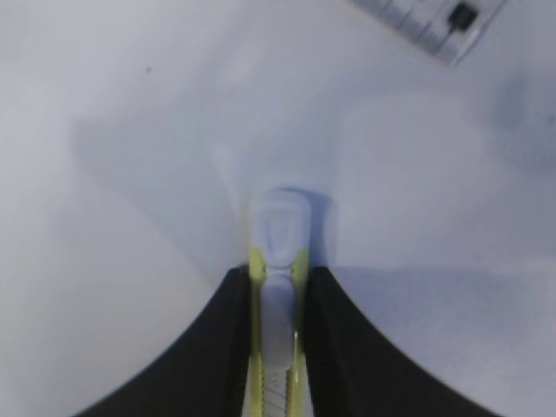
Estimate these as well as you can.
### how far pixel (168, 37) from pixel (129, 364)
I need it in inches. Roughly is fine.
4 inches

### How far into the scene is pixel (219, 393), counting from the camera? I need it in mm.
66 millimetres

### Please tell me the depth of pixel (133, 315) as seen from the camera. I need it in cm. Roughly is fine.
13 centimetres

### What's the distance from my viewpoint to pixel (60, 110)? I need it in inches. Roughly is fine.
4 inches

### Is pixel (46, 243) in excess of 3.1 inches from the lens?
yep

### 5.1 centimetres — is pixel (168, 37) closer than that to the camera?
nope

